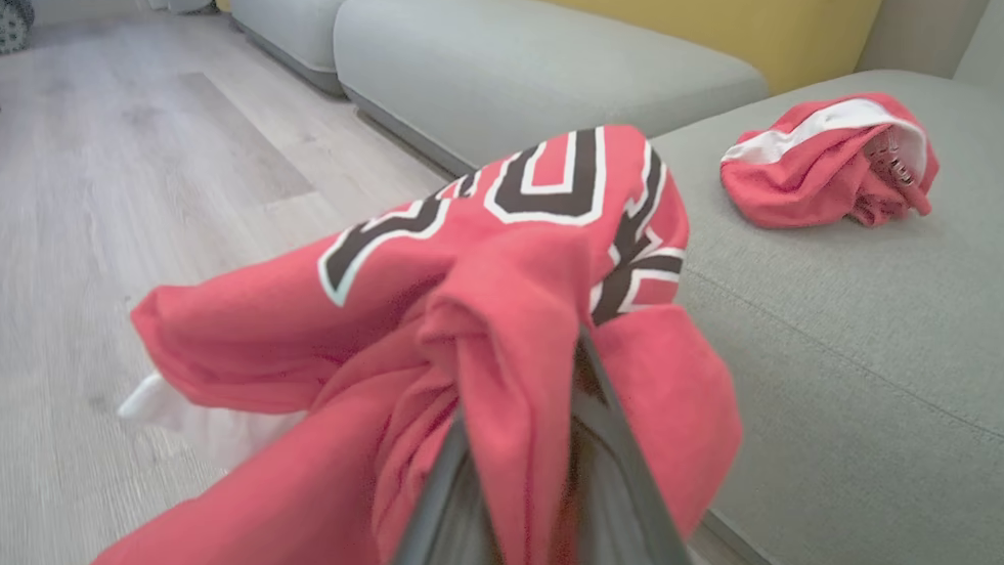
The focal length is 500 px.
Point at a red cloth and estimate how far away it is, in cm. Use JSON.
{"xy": [839, 163], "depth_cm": 42.1}
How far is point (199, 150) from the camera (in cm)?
132.6
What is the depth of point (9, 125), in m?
1.397
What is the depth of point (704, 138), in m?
0.643
